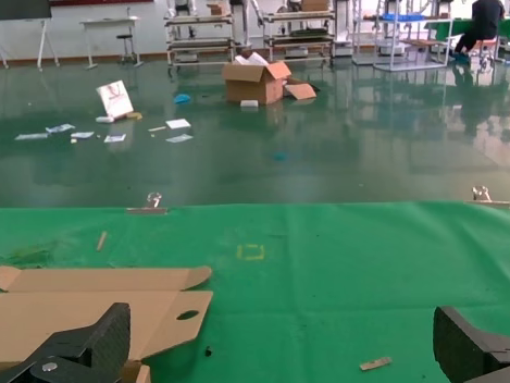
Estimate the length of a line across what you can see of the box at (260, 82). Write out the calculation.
Real span ≈ 58.7 cm
Edges: (225, 84), (282, 82)
Apparent span = √((282 − 225)² + (84 − 82)²) = 57 px
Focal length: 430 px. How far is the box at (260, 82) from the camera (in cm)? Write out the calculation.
Distance = focal length × real span / apparent span = 430 × 58.7 / 57 = 442.8 cm
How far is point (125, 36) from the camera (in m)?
7.29
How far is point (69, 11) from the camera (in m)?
7.08
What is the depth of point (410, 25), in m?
6.35
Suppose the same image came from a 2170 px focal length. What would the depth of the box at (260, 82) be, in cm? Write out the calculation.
Distance = focal length × real span / apparent span = 2170 × 58.7 / 57 = 2234.7 cm
